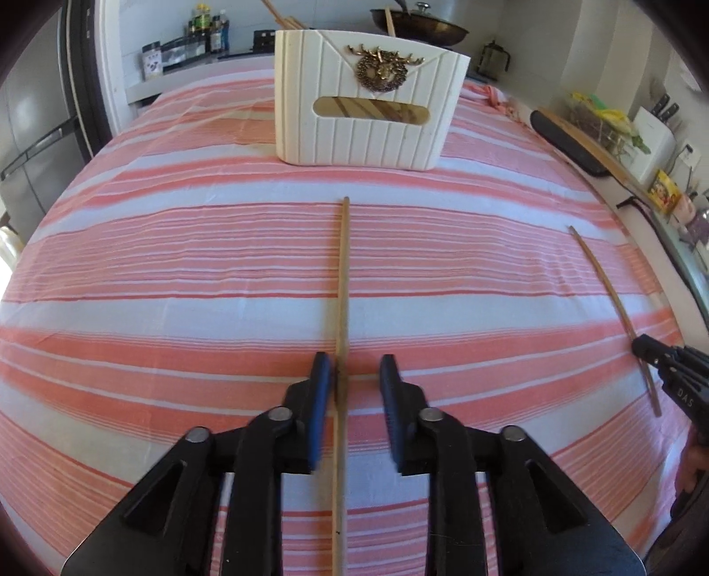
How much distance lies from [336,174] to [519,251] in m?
0.167

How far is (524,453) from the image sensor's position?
2.18 inches

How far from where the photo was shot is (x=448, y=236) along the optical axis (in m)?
0.190

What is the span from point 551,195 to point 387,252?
27.7 cm

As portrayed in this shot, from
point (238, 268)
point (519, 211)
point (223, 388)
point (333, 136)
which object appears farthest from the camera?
point (519, 211)

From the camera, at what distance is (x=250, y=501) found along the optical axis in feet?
0.146

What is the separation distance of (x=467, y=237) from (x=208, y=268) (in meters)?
0.182

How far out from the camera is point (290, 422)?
7.3cm

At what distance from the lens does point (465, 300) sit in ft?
0.516

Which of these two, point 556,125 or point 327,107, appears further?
point 556,125

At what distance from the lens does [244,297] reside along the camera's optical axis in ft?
0.468

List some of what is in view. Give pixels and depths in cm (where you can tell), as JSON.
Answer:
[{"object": "white ribbed utensil box", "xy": [367, 124], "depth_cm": 19.6}, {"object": "fridge", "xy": [31, 132]}, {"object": "long wooden chopstick", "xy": [342, 283], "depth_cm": 15.4}]

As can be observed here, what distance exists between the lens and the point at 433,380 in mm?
127

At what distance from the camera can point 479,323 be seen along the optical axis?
0.489ft

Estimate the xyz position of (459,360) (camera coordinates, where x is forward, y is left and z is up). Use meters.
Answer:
(0.135, -0.057, -0.035)

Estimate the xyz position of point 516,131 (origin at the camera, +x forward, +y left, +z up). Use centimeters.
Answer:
(42.1, -34.4, 33.9)

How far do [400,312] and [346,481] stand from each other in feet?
0.300

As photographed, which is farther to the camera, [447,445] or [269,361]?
[269,361]
